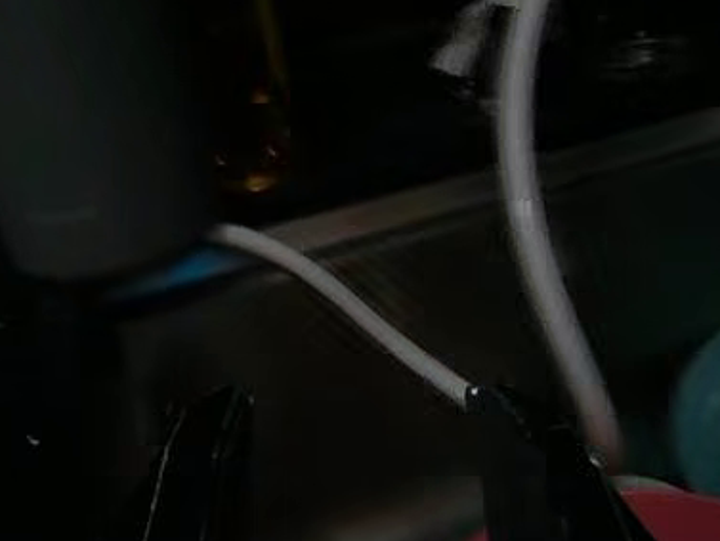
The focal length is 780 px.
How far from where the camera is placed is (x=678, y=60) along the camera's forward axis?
0.506 m

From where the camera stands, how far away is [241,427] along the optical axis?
94 millimetres

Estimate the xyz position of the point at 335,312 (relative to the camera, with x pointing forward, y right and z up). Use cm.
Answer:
(40.0, -1.3, -2.1)

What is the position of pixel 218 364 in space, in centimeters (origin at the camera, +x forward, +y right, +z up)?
(38.4, -7.1, -4.6)

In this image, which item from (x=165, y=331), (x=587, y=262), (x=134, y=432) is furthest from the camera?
(x=587, y=262)

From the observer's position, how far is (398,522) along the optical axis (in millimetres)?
441

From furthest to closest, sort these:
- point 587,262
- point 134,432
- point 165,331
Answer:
point 587,262 > point 165,331 > point 134,432

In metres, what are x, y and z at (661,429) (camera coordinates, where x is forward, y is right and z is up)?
(0.485, 0.184, -0.097)

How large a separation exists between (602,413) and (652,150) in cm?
21.1

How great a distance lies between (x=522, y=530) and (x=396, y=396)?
0.337 metres

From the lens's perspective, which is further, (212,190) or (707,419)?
(707,419)

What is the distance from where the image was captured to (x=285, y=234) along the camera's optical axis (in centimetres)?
40.5

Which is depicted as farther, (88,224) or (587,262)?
(587,262)

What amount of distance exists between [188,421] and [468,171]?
14.19 inches

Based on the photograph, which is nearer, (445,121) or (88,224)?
(88,224)

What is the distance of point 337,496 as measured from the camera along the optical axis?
429 mm

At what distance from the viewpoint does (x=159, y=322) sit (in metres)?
0.370

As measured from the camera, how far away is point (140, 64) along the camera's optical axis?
32.3 cm

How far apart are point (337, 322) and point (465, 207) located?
0.093 metres

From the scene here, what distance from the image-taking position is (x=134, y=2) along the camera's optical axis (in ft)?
1.035

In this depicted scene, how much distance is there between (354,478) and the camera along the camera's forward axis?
0.429 meters

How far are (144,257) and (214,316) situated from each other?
0.050 m

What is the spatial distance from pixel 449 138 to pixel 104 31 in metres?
0.213
